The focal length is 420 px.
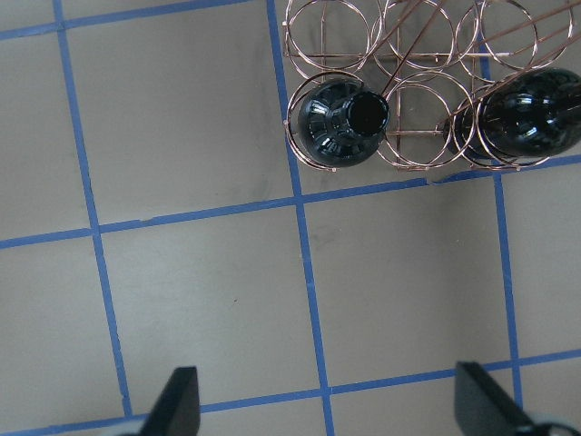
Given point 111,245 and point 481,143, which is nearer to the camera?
point 481,143

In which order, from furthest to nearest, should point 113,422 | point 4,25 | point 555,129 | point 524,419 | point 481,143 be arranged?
point 113,422, point 4,25, point 481,143, point 555,129, point 524,419

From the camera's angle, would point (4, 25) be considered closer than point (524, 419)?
No

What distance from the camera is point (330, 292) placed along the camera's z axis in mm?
515

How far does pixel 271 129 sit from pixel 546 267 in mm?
373

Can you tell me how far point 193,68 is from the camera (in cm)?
48.9

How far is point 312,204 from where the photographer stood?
0.505m

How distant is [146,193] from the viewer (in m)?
0.502

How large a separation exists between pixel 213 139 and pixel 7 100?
0.245m

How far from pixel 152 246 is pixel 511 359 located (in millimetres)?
464

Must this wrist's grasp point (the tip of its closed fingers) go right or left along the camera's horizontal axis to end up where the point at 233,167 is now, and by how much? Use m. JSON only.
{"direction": "left", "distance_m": 0.081}

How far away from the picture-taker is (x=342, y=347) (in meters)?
0.521

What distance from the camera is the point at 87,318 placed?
51.5cm

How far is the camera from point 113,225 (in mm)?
506

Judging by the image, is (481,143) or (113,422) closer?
(481,143)

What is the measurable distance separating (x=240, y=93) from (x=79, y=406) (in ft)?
1.423

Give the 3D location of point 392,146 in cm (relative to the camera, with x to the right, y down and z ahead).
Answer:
(11.8, -8.4, 49.8)

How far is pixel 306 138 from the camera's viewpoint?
1.148ft

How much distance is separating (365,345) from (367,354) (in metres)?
0.012

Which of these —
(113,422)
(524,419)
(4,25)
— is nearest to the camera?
(524,419)

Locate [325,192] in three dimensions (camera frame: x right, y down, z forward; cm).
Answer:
(3.9, -3.1, 50.4)

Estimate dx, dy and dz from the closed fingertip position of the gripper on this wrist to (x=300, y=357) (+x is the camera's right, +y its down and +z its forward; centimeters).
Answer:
(-0.1, 11.4, 36.1)

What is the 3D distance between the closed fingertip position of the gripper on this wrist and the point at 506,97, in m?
0.303

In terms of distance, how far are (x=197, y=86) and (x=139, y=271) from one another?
0.755 ft

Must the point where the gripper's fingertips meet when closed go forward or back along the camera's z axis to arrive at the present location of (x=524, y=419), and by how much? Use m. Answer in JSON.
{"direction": "back", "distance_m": 0.050}

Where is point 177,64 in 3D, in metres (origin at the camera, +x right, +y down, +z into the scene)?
(-0.133, -0.177, 0.489)

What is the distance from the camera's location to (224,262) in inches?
20.10
